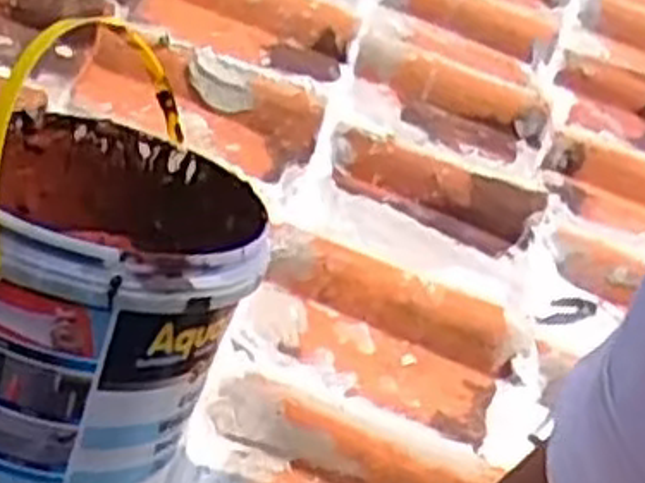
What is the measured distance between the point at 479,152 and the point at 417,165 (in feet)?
0.401

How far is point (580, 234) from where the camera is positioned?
3.771 feet

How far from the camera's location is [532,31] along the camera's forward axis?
57.48 inches

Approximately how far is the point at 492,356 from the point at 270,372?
20.5 cm

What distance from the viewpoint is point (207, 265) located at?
1.948 feet

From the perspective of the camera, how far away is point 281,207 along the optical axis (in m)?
1.030

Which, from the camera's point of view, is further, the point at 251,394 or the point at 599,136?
the point at 599,136

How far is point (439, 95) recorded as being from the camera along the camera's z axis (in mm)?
1281

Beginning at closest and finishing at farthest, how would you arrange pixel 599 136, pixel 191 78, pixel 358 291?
pixel 358 291, pixel 191 78, pixel 599 136

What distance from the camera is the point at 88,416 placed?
60.9cm

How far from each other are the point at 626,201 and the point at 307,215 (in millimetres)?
396

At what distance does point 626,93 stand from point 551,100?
0.448ft

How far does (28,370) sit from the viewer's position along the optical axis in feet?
1.945

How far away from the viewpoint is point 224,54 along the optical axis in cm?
116.1

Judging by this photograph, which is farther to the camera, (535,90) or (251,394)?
(535,90)

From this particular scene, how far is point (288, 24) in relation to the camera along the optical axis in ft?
4.166

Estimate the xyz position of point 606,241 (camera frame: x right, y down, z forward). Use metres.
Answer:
(0.286, 0.000, 1.157)

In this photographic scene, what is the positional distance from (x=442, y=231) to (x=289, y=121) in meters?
0.190

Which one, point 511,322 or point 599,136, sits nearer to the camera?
point 511,322

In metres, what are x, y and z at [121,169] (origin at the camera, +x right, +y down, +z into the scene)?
(-0.139, -0.050, 0.757)

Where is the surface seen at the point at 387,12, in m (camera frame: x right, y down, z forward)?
(0.081, -0.287, 1.406)

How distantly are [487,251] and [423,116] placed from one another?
0.738 feet

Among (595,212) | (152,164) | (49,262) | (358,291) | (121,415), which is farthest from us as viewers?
(595,212)
